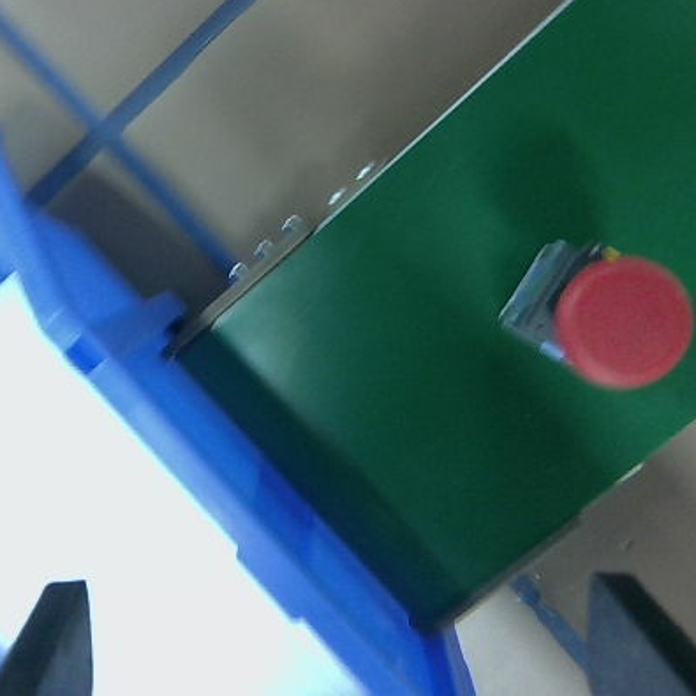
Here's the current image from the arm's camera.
gripper-frame offset to the red button = 8.9 centimeters right, 4.5 centimeters up, 8.2 centimeters forward
